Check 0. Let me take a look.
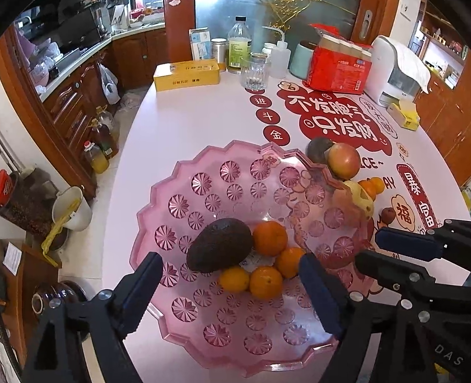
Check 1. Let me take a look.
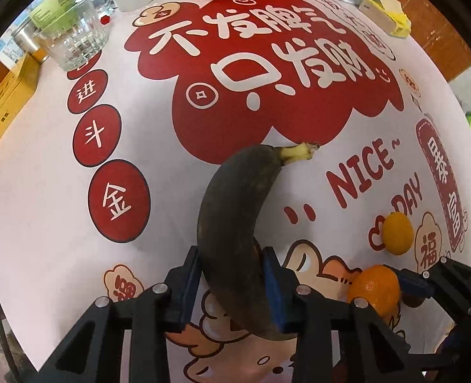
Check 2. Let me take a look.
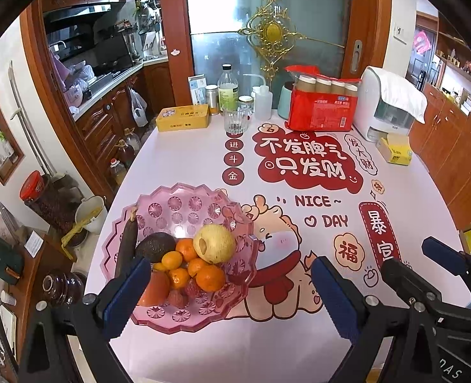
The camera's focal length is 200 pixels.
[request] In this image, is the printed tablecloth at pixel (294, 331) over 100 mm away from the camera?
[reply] Yes.
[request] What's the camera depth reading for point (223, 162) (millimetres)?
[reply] Around 537 mm.
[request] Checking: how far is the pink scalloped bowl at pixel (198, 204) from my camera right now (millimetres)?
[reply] I'd estimate 387 mm.
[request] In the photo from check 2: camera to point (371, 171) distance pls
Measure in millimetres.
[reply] Roughly 527 mm.
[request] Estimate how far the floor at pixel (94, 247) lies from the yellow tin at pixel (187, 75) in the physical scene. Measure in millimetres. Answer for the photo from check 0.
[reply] I get 1048 mm.
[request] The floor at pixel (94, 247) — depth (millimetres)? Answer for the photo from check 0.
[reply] Approximately 908 mm.
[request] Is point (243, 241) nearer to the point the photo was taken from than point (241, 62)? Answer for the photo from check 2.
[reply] Yes.
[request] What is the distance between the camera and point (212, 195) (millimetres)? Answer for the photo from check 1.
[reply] That's 110 mm.
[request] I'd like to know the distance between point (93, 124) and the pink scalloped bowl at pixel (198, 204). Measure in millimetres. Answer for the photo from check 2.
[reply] They're about 1292 mm apart.
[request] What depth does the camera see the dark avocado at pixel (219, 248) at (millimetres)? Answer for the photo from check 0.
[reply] Roughly 202 mm from the viewpoint.
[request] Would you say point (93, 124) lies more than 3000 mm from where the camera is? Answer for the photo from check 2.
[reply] No.
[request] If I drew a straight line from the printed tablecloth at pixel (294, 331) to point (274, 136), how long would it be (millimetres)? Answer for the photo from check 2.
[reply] Best guess: 550 mm.
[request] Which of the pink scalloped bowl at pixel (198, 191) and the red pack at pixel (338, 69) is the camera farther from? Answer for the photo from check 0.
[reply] The red pack.
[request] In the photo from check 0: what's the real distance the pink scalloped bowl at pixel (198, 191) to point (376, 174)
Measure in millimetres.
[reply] About 382 mm apart.
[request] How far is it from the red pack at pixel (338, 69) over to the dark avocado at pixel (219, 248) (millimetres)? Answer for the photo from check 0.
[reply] Just about 626 mm.
